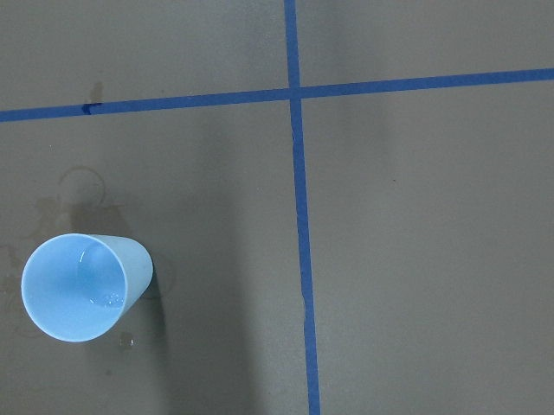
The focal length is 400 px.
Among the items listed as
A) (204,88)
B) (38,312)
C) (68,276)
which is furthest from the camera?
(204,88)

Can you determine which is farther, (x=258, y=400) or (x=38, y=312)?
(x=258, y=400)

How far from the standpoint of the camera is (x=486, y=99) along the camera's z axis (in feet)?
1.14

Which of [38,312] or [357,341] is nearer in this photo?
[38,312]

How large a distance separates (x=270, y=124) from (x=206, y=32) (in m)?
0.10

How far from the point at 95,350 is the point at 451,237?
33.9 cm

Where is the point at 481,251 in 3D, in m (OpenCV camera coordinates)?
(0.180, 0.040, 0.352)

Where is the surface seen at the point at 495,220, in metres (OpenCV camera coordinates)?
(0.192, 0.012, 0.351)

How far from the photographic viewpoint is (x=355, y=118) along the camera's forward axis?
35.3 cm

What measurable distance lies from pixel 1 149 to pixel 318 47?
11.94 inches

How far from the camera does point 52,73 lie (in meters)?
0.36

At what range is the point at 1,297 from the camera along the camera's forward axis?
370 mm

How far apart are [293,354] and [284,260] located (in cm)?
8.5

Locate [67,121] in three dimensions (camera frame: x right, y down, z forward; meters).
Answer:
(-0.190, -0.077, 0.362)

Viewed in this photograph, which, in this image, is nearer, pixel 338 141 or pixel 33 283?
pixel 33 283

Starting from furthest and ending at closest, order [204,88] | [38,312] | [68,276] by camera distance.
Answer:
[204,88] → [68,276] → [38,312]

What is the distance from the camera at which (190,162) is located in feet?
1.18

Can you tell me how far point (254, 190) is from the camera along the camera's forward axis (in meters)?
0.36

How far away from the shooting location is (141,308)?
0.36 metres

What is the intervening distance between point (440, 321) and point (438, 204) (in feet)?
0.34

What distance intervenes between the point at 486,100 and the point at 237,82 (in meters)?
0.22

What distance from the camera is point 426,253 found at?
0.35 meters

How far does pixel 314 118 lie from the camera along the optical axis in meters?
0.35
